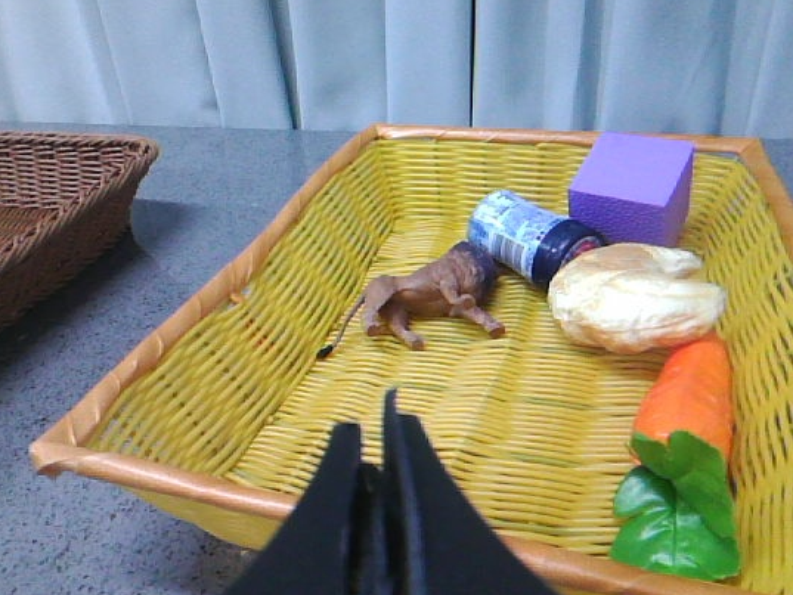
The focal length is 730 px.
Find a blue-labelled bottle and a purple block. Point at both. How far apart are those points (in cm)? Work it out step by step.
Blue-labelled bottle: pixel (527, 235), depth ≈ 44.8 cm
Purple block: pixel (632, 188), depth ≈ 44.5 cm
Offset in the image plane ≈ 6.9 cm
Depth offset = 44.8 - 44.5 = 0.3 cm
Total distance = √(offset in the image plane² + depth offset²) = √(6.9² + 0.3²) = 6.9 cm
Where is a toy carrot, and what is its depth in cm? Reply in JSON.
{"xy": [682, 449], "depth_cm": 25.7}
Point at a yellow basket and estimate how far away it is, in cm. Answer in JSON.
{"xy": [192, 483], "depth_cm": 24.5}
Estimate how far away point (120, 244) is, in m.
0.585
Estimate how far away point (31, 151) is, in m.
0.617
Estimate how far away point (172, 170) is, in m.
0.717
